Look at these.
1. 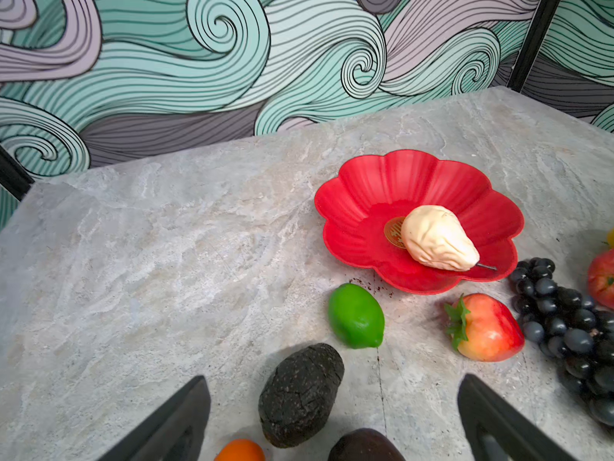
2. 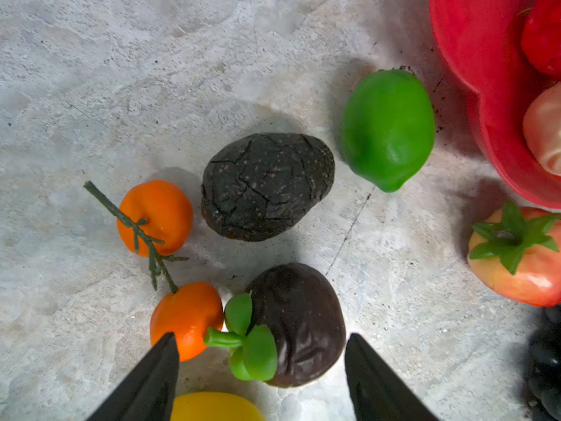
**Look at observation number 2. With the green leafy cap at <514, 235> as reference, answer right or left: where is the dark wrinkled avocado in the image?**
left

